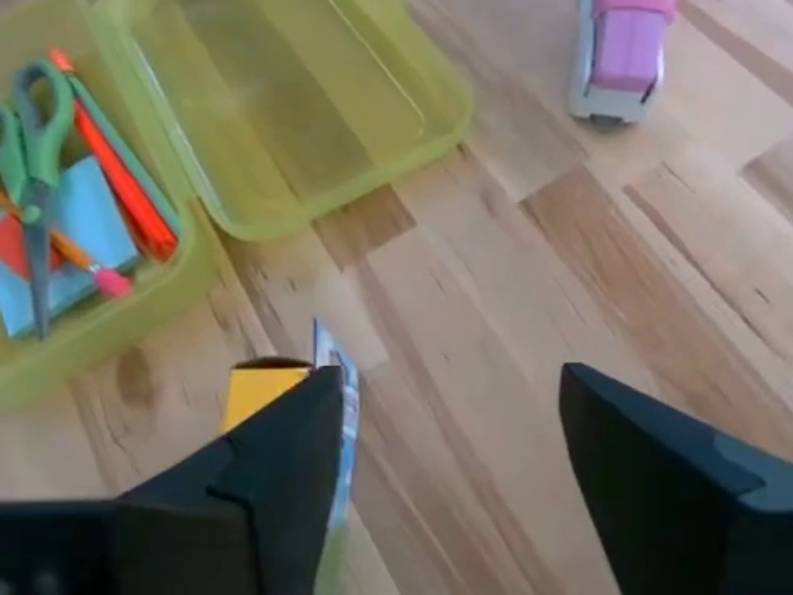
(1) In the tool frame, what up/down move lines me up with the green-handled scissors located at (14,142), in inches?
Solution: It's 1.1 inches up in the gripper's frame.
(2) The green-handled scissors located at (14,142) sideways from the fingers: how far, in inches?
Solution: My estimate is 8.9 inches left.
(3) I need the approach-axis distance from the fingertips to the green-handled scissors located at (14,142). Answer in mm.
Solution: The green-handled scissors located at (14,142): 212 millimetres.
